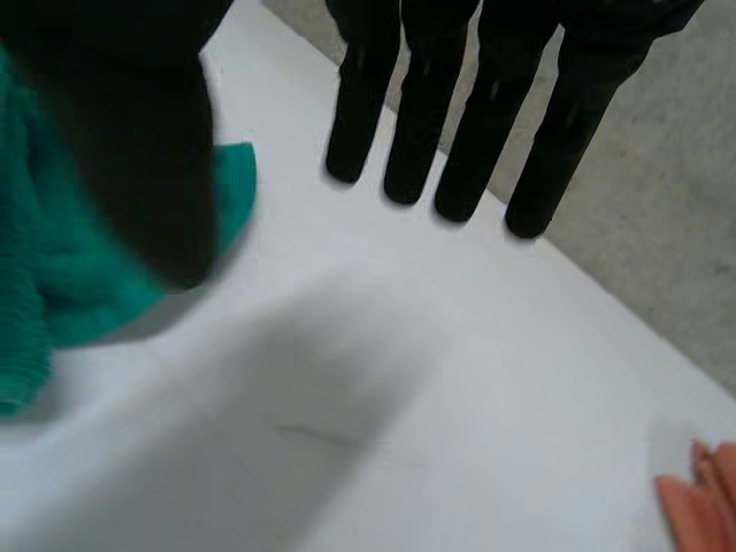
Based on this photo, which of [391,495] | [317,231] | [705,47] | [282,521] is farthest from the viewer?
[705,47]

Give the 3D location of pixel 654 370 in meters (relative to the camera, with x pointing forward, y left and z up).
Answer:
(0.481, -0.311, -0.106)

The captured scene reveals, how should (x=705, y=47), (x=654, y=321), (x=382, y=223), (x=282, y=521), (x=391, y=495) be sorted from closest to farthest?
(x=282, y=521), (x=391, y=495), (x=382, y=223), (x=705, y=47), (x=654, y=321)

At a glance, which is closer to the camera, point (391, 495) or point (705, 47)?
point (391, 495)

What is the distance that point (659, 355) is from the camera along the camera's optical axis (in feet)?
1.73

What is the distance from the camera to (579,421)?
1.091 ft

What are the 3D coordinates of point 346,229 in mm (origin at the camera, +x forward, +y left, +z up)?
(361, 14, 34)

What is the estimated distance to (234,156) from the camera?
31.6cm

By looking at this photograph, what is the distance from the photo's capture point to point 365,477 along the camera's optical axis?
0.691ft

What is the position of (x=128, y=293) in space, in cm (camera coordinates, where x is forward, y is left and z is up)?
(21.1, 11.0, -1.0)

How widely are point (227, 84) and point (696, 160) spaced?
20.61 inches

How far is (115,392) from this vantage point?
0.18m

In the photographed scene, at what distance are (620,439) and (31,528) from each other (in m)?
0.36

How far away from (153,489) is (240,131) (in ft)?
1.00

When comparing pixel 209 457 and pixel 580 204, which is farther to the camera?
pixel 580 204

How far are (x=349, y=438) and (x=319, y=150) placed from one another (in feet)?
0.99

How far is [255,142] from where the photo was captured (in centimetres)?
39.0

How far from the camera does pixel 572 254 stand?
24.15 inches

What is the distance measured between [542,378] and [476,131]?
264mm

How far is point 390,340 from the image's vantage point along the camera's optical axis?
0.950 feet

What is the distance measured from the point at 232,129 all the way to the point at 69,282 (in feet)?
0.75

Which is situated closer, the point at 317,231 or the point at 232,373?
the point at 232,373

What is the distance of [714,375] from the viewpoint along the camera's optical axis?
0.56m
